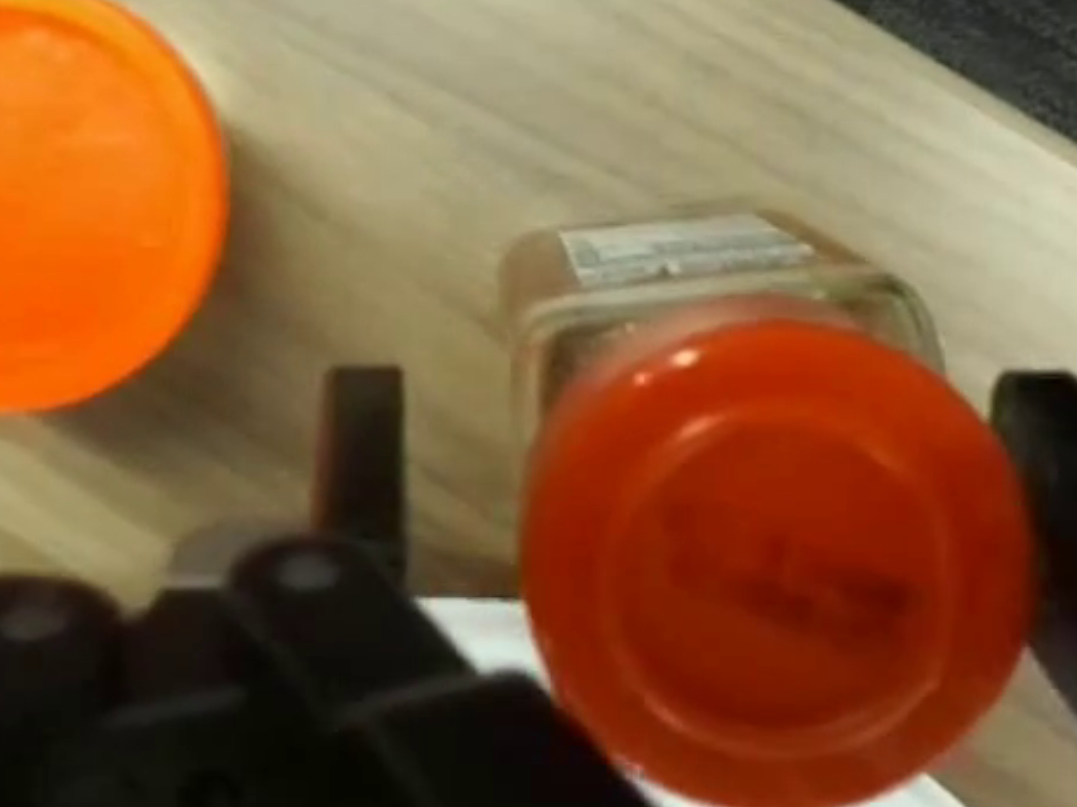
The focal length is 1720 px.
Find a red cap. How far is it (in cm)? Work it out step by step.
Pixel: (772, 556)
Edge pixels: (523, 556), (1031, 556)
Span in the image = 1031 - 523 = 508 px
True span ≈ 4.2 cm
Depth = focal length * true span / span in the image = 1720 * 4.2 / 508 = 14.2 cm
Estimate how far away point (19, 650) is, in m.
0.111
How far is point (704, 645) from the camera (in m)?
0.143
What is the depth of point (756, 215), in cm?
24.8
